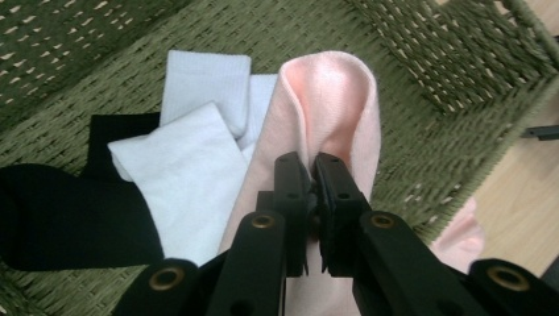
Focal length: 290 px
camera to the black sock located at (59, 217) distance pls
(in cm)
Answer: Close to 21.1cm.
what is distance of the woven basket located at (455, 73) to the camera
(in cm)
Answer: Depth: 24.7cm.
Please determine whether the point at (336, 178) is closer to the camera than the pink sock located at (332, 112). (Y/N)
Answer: Y.
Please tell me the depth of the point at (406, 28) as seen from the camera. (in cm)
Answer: The camera is 25.6cm from the point at (406, 28).
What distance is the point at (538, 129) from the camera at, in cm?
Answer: It's roughly 29.1cm from the lens.
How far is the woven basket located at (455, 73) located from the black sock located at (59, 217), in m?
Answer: Best guess: 0.340m.
